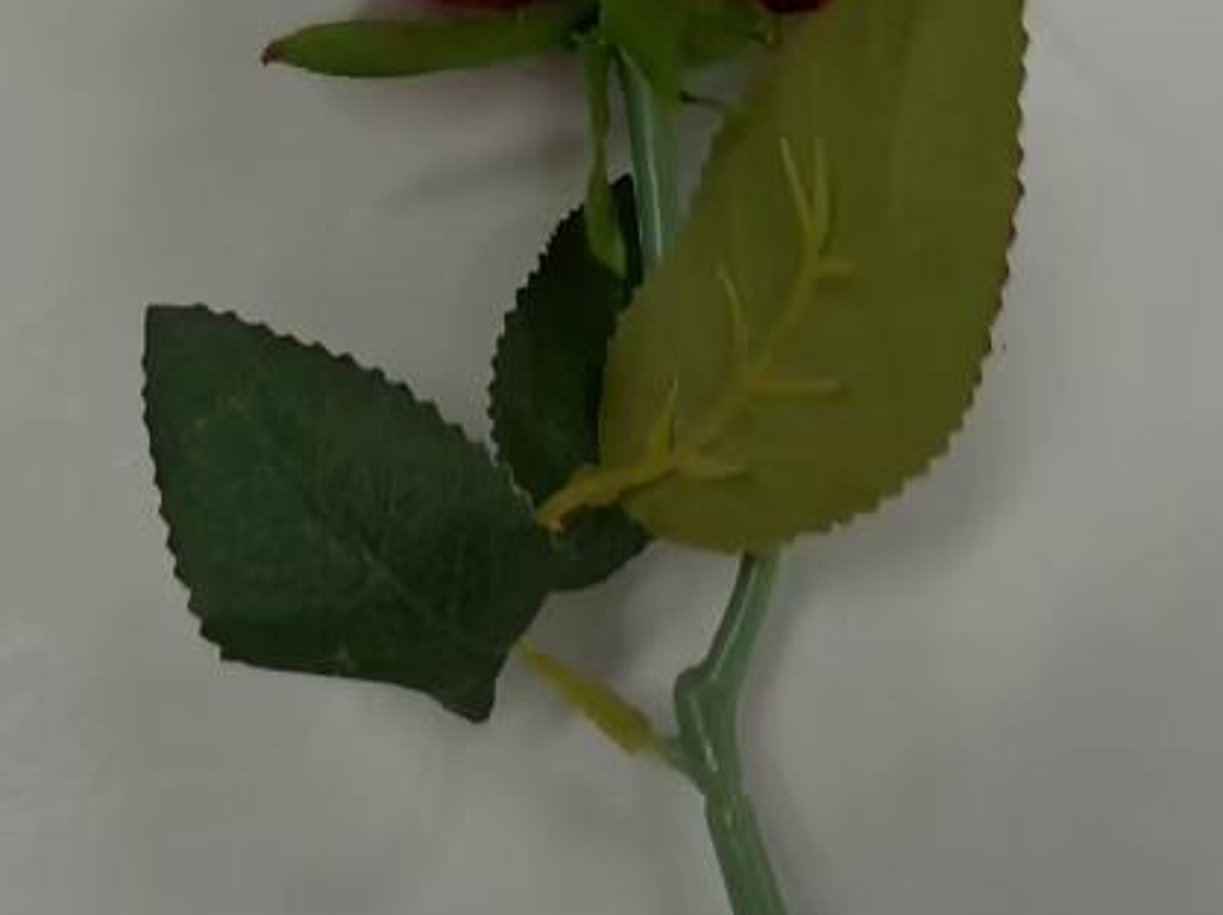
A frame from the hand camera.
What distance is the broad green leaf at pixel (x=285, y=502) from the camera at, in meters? 0.108 meters
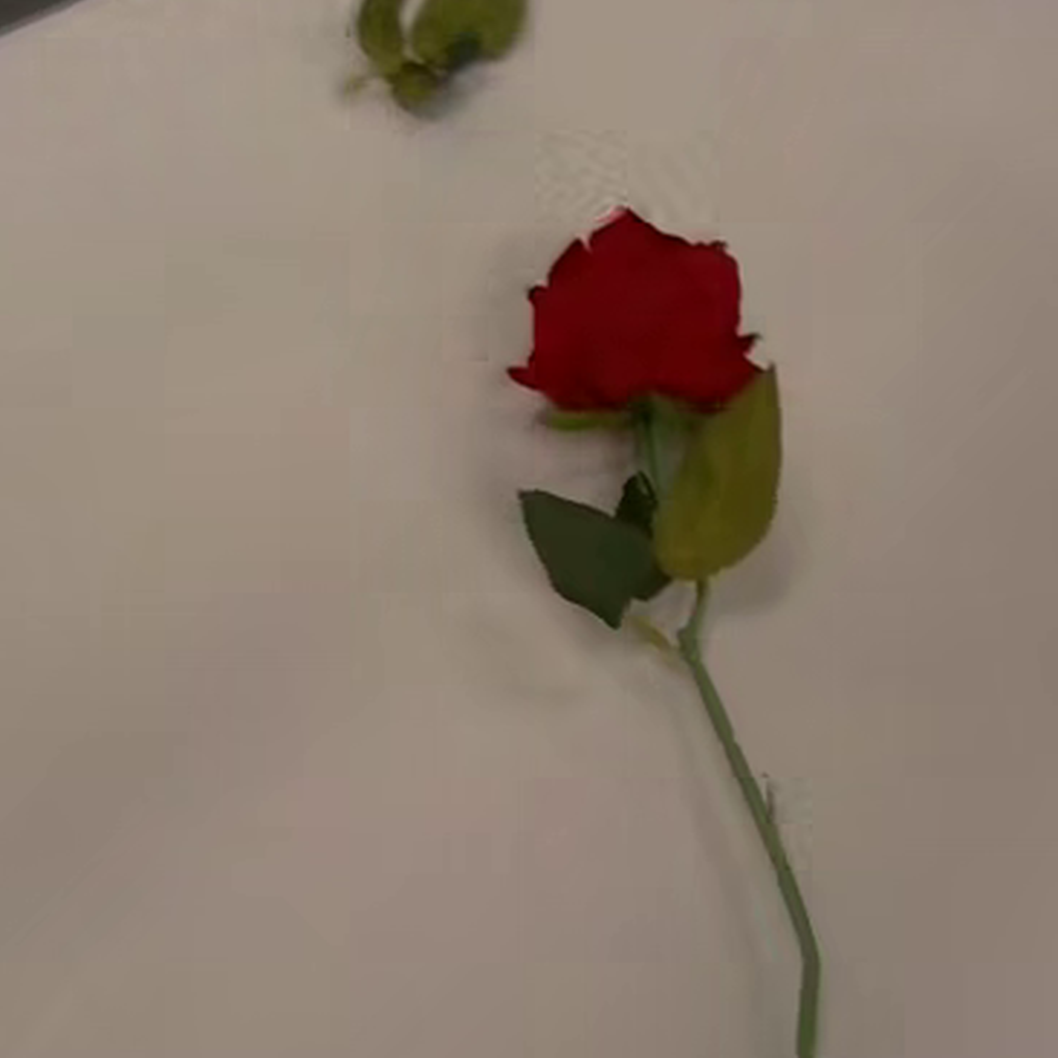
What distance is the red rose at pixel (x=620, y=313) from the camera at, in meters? 0.376 meters
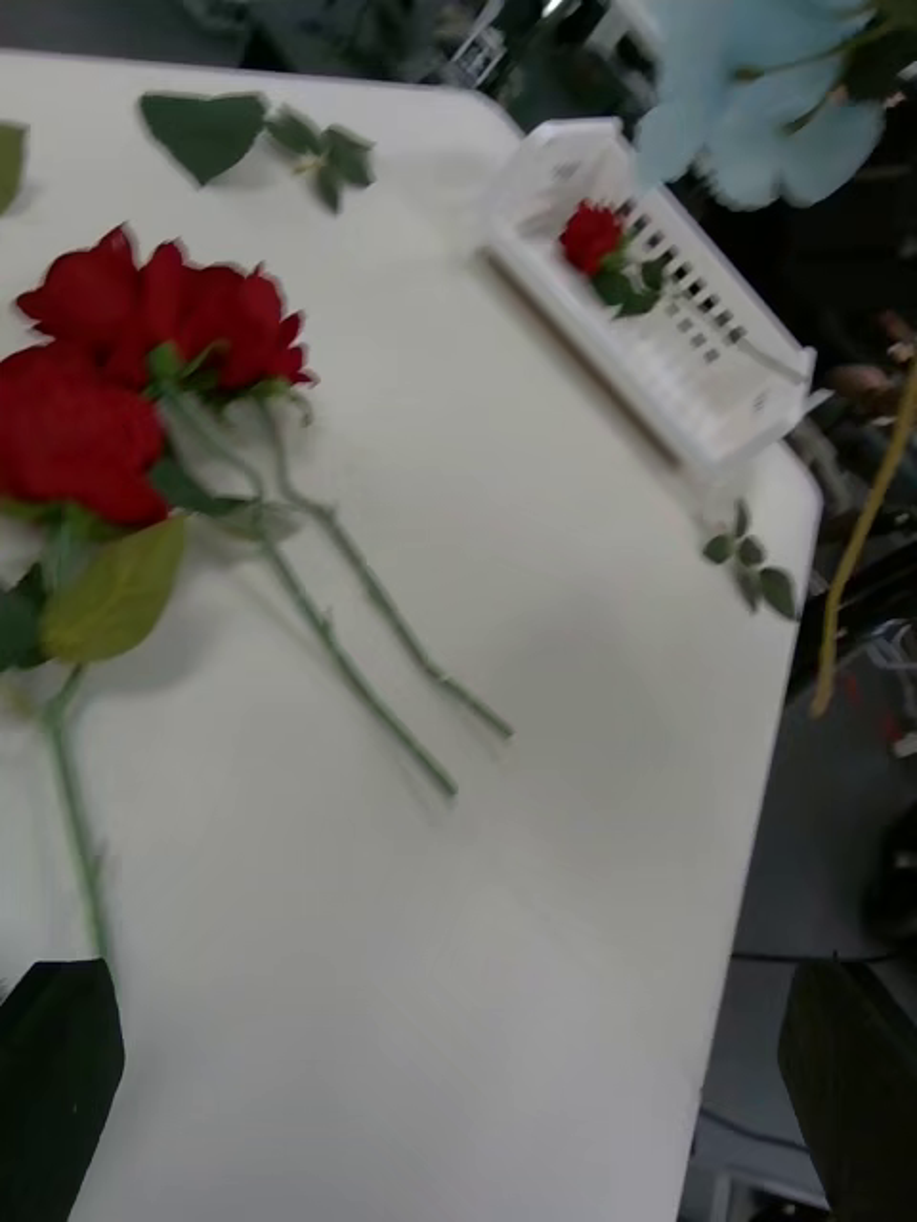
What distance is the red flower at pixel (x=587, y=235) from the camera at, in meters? 0.809 meters
